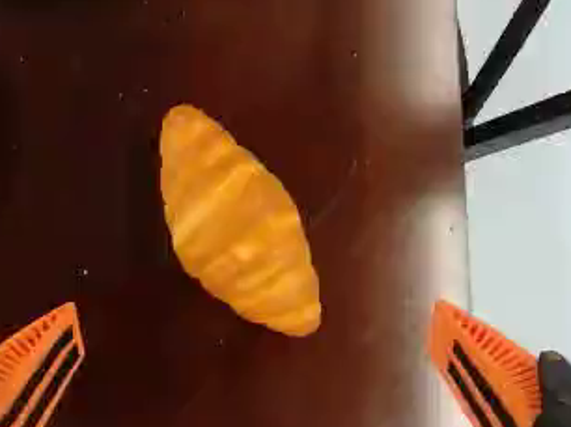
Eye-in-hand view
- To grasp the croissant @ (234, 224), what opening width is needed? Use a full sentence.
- To grasp the croissant @ (234, 224), the gripper must open about 0.066 m.
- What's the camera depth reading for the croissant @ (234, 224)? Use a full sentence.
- The camera sees the croissant @ (234, 224) at a depth of 0.221 m.
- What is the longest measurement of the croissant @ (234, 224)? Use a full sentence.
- The length of the croissant @ (234, 224) is about 0.120 m.
